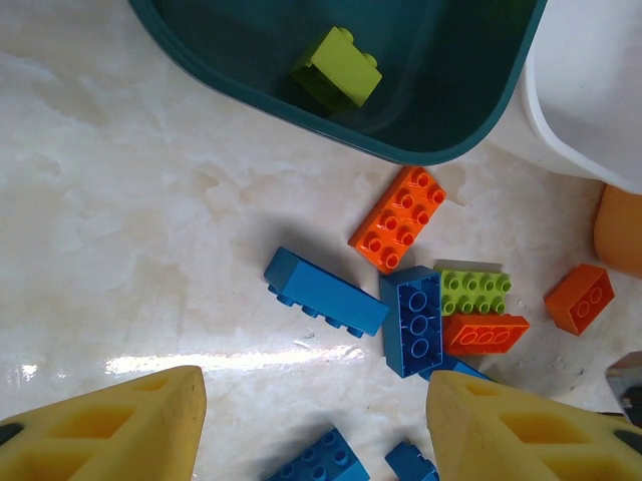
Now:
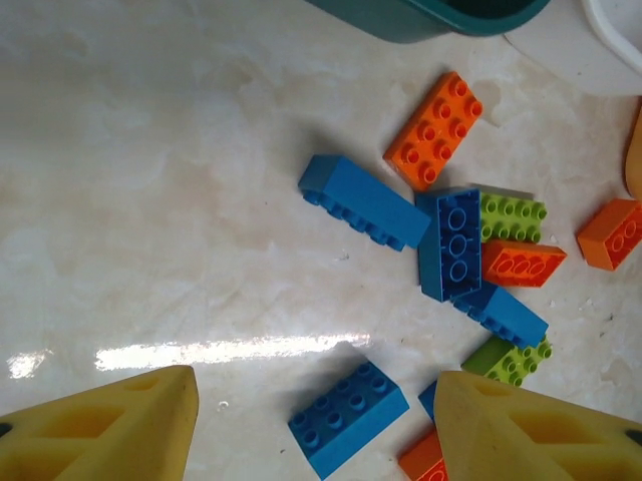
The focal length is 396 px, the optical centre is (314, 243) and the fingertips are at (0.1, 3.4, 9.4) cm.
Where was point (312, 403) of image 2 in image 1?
[278, 470]
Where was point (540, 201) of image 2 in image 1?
[506, 273]
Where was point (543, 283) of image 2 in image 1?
[508, 349]
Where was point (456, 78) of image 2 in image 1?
[419, 170]
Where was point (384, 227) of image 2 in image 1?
[343, 320]
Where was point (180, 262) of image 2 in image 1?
[150, 350]
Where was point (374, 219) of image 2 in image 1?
[333, 314]
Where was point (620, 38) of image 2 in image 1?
[563, 145]
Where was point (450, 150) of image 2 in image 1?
[413, 236]
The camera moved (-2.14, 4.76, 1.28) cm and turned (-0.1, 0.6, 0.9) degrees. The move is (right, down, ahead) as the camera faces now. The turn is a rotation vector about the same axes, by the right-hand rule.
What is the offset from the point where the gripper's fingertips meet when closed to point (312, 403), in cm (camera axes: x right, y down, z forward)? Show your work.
In image 1: (278, 470)
Lens distortion: small
Corrected for the turn = (278, 470) rotated by (0.1, -0.6, -0.9) degrees = (277, 470)
Shift in y = 470 - 403 = 67 px
Pixels from centre = 470 - 243 = 227 px
Depth = (focal length * move down - pixels from centre * move ahead) / shift = (396 * 4.76 - 227 * 1.28) / 67 = (1884.96 - 290.56) / 67 = 1594.4 / 67 = 23.8 cm
Right of the camera = (x - centre x) * depth / focal length = (312 - 314) * 23.8 / 396 = -0.1 cm
Down from the camera = (y - centre y) * depth / focal length = (403 - 243) * 23.8 / 396 = 9.6 cm
Offset = (right, down, depth) - fingertips = (-0.1, 9.6, 23.8) - (0.1, 3.4, 9.4) = (-0.2, 6.2, 14.4) cm
Is that point where the fingertips would close? no
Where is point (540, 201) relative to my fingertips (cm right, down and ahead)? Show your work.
In image 1: (506, 273)
Lens distortion: small
Corrected for the turn = (506, 273) rotated by (0.1, -0.6, -0.9) degrees = (501, 269)
Shift in y = 269 - 201 = 68 px
Pixels from centre = 269 - 243 = 26 px
Depth = (focal length * move down - pixels from centre * move ahead) / shift = (396 * 4.76 - 26 * 1.28) / 68 = (1884.96 - 33.28) / 68 = 1851.68 / 68 = 27.2 cm
Right of the camera ~ 15.7 cm
Down from the camera ~ -2.9 cm
Offset = (right, down, depth) - fingertips = (15.7, -2.9, 27.2) - (0.1, 3.4, 9.4) = (15.6, -6.3, 17.8) cm
Is that point where the fingertips would close? no
